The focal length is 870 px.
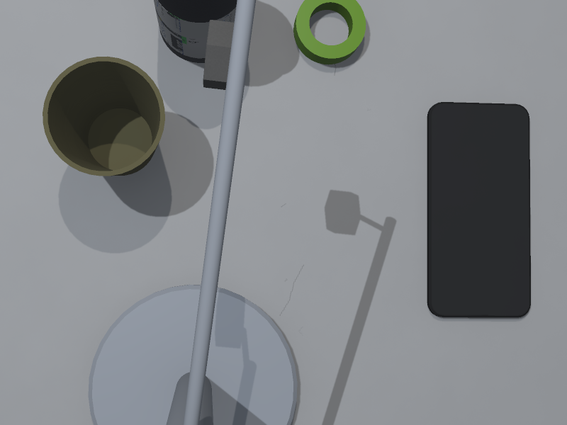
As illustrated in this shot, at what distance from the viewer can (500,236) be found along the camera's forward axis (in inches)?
25.50

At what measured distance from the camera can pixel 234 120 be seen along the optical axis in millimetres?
321

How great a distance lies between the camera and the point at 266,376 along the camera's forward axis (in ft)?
2.036

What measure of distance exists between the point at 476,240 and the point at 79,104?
0.301 meters

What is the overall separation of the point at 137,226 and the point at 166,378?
111 mm

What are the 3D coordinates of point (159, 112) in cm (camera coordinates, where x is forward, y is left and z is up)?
(53.9, 7.6, 6.1)

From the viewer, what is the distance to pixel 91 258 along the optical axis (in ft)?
2.063

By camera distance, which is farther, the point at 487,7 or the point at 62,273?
the point at 487,7

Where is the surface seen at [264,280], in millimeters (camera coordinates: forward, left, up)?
(639, 14, -50)

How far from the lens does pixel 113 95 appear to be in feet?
1.982

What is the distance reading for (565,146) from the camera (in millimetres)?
665

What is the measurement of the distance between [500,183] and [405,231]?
0.079 metres

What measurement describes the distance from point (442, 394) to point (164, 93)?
0.993 ft

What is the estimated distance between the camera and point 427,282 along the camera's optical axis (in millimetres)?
649

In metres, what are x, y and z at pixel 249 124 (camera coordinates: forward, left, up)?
(0.645, 0.025, 0.065)

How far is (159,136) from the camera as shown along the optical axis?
0.536 meters

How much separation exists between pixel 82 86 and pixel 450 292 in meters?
0.299

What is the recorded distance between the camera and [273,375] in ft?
2.037

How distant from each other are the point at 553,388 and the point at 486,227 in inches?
5.16
